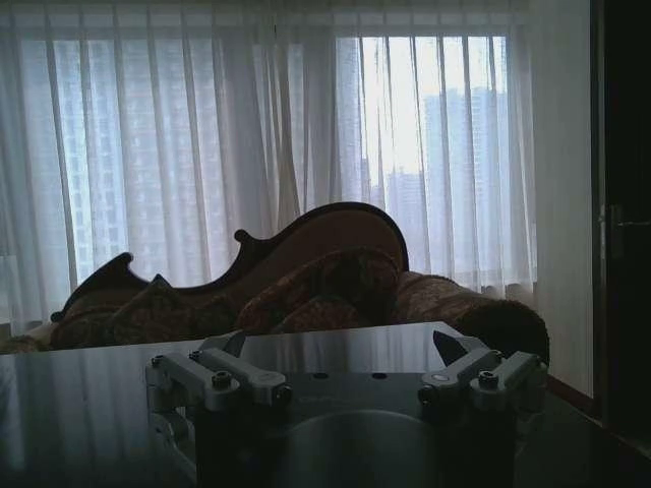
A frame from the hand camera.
The offset in depth of the spot at pixel column 540, row 139 relative to the spot at pixel column 143, row 467 is 1.77 m.
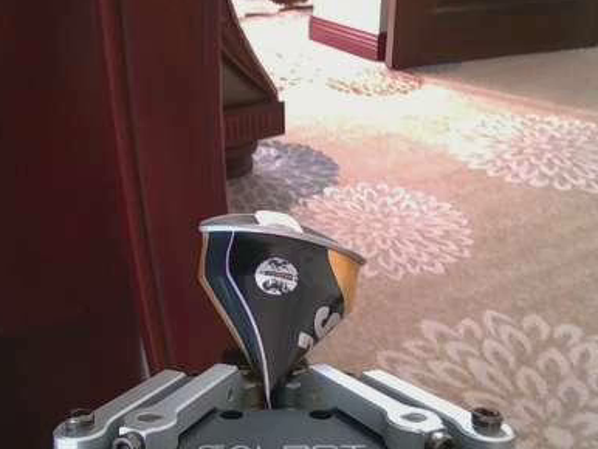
The offset in depth of the spot at pixel column 271, row 36 relative to the spot at pixel column 377, row 143 is 0.96 m.
